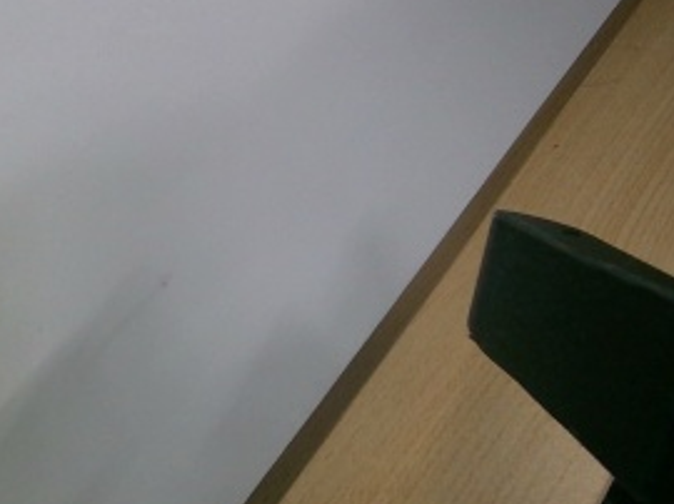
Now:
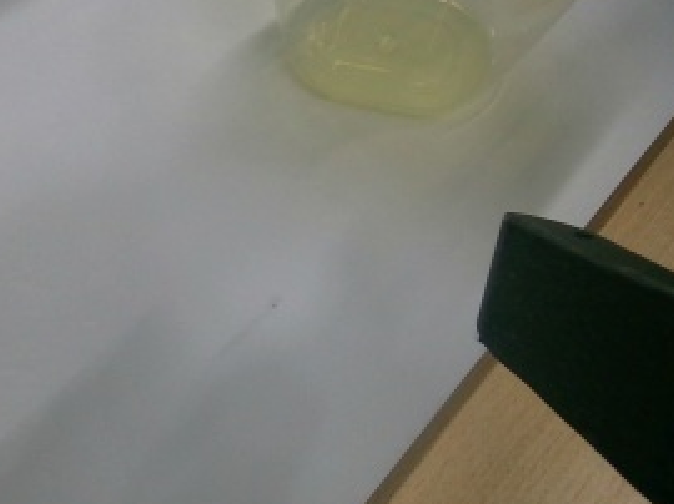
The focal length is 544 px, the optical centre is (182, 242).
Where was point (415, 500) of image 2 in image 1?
[324, 473]
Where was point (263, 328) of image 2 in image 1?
[155, 309]
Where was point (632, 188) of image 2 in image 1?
[547, 130]
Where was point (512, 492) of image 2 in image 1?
[423, 456]
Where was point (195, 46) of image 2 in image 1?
[88, 11]
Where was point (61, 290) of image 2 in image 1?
out of view
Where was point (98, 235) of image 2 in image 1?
out of view
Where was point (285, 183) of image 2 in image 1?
[181, 152]
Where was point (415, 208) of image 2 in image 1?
[317, 168]
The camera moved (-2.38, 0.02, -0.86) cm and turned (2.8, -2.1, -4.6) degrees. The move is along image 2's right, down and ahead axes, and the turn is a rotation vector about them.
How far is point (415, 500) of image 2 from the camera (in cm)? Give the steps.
Match in image 1: (324, 473)
Lens distortion: small
With the camera's turn undone = (324, 473) rotated by (-2.8, 2.1, 4.6) degrees = (328, 519)
Disparity in x = 328 - 415 = -87 px
Pixels from centre = 328 - 182 = 146 px
Depth = (focal length * move right - pixels from centre * move ahead) / disparity = (544 * (-2.38) - 146 * (-0.86)) / (-87) = (-1294.72 - (-125.56)) / (-87) = -1169.16 / (-87) = 13.4 cm
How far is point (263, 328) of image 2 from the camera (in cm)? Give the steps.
Match in image 1: (155, 309)
Lens distortion: small
With the camera's turn undone = (155, 309) rotated by (-2.8, 2.1, 4.6) degrees = (168, 334)
Disparity in x = 168 - 263 = -95 px
Pixels from centre = 168 - 182 = -14 px
Depth = (focal length * move right - pixels from centre * move ahead) / disparity = (544 * (-2.38) - (-14) * (-0.86)) / (-95) = (-1294.72 - 12.04) / (-95) = -1306.76 / (-95) = 13.8 cm
